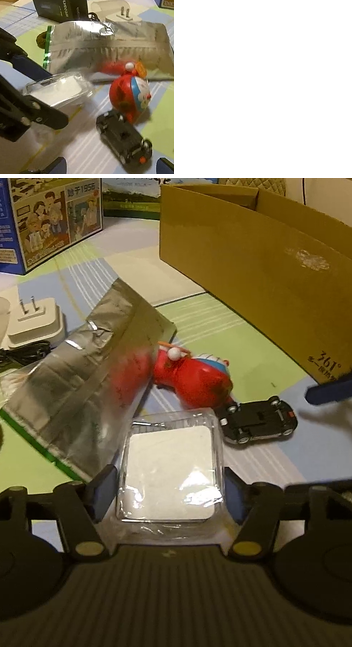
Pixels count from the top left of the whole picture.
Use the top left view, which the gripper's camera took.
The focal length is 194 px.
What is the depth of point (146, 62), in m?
0.253
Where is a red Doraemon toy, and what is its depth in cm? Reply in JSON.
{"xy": [131, 97], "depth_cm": 19.6}
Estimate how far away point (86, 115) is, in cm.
22.5
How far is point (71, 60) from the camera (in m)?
0.242
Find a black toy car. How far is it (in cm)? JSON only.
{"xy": [123, 140], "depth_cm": 18.5}
